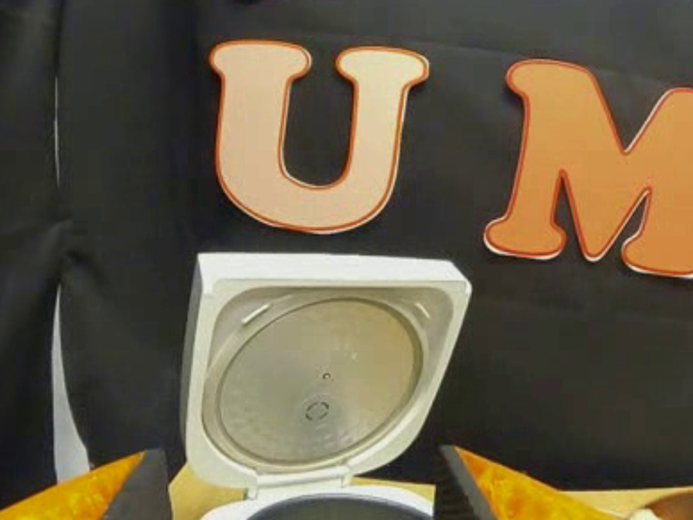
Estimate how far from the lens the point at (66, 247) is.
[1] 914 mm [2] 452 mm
1

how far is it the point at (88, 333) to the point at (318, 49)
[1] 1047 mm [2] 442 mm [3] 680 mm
3

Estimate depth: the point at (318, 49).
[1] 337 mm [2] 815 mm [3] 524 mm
2

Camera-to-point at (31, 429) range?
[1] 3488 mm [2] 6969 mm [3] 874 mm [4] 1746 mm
3

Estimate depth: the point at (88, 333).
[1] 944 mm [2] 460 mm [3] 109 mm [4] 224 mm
1

